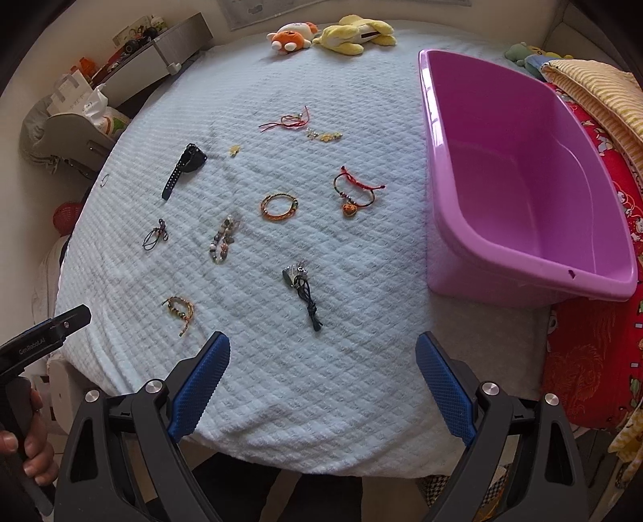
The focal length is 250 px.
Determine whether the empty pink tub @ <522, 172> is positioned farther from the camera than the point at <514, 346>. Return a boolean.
true
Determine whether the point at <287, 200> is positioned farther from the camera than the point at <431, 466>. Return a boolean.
true
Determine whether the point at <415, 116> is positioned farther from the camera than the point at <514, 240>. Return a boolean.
true
